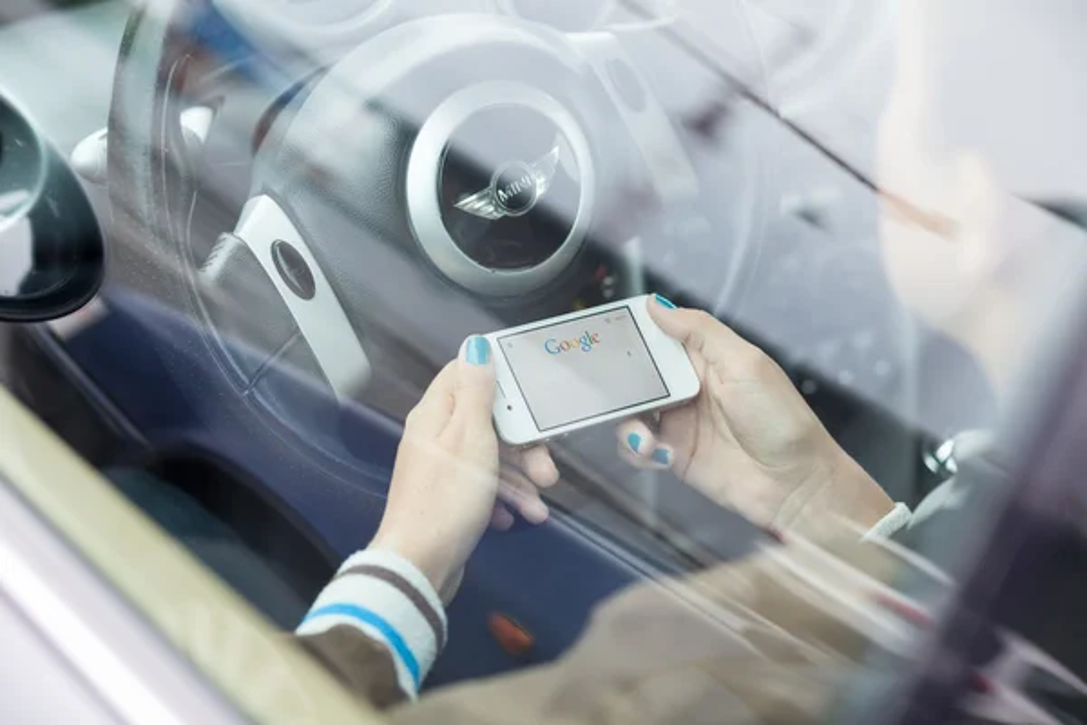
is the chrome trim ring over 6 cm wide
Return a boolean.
true

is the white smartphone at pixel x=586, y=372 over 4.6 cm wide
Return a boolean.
true

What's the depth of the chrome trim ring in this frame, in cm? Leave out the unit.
104.2

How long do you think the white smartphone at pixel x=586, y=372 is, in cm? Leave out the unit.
11.9

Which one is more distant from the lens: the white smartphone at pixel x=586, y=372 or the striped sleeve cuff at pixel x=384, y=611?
white smartphone

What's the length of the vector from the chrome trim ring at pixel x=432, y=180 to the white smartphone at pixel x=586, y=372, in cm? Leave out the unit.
15.0

